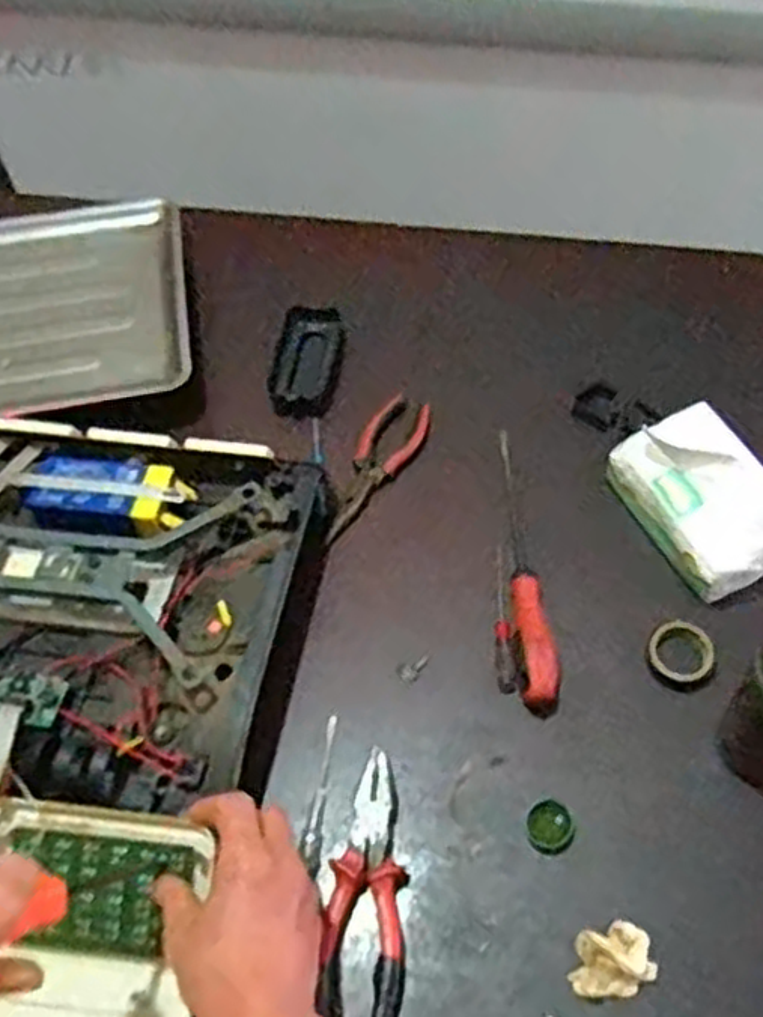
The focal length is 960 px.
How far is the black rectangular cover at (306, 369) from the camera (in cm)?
86.3
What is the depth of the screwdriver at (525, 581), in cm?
74.1
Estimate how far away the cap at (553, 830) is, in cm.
63.1
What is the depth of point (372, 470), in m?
0.789
